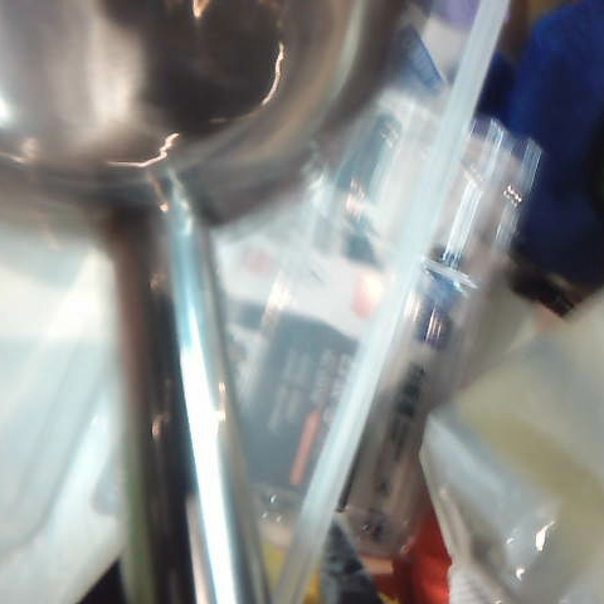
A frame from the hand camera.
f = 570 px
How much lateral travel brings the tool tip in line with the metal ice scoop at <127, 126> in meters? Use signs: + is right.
-0.039
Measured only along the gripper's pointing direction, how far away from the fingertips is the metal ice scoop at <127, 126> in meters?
0.096
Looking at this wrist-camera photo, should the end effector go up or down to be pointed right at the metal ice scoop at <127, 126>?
up
